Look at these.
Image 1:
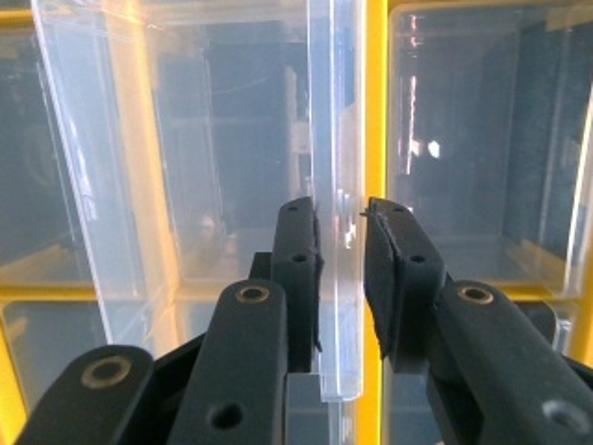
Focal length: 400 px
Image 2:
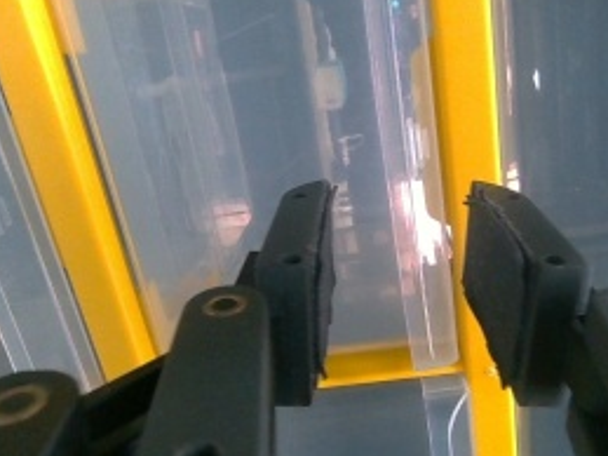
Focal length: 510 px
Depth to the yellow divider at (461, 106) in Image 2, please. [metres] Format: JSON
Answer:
{"value_m": 0.109}
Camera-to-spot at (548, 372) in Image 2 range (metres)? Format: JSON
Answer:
{"value_m": 0.075}
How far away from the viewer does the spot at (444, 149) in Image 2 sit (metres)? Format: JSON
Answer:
{"value_m": 0.102}
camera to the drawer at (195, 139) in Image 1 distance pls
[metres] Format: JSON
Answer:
{"value_m": 0.187}
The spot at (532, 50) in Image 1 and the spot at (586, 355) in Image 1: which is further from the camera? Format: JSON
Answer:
{"value": "spot at (532, 50) in Image 1"}
